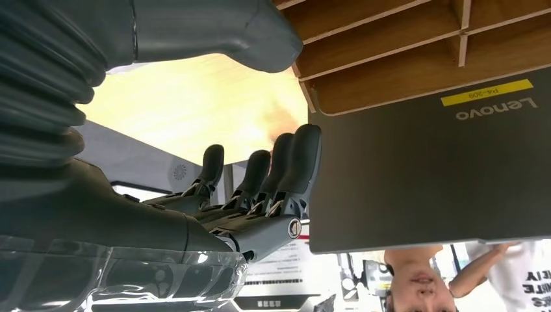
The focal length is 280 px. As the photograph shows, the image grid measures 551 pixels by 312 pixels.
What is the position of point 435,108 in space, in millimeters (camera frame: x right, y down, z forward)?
(161, -52, 279)

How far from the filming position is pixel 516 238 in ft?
0.627

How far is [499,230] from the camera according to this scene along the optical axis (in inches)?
7.76

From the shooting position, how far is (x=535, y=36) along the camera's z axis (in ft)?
0.562

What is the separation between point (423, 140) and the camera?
0.264 m

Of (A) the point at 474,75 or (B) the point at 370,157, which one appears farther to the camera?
(B) the point at 370,157

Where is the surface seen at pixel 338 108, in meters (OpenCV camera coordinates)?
(0.047, -0.038, 0.205)

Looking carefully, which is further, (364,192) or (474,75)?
(364,192)

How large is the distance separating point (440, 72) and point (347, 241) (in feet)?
0.475

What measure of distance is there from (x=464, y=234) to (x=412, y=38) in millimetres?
145

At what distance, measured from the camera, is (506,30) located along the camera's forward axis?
0.178 metres

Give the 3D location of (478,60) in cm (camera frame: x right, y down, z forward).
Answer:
(13.2, -6.4, 17.9)

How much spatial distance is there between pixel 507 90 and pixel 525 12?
0.446 feet

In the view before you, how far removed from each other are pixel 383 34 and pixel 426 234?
5.91 inches

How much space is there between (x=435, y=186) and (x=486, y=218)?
0.137ft

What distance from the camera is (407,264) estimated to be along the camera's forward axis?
2.449ft

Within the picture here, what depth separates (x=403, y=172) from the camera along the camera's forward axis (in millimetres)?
252

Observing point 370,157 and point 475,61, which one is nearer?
point 475,61

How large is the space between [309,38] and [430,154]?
16.0 centimetres

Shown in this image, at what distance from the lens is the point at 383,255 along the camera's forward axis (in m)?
0.834

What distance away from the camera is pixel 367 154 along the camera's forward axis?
0.279 meters
